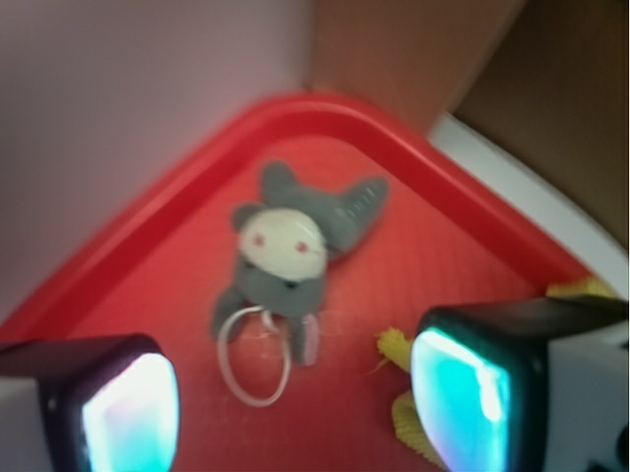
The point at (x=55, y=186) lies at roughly 4.1 inches from the camera.
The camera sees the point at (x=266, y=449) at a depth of 4.8 inches.
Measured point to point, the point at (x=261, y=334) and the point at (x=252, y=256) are 1.5 inches apart.
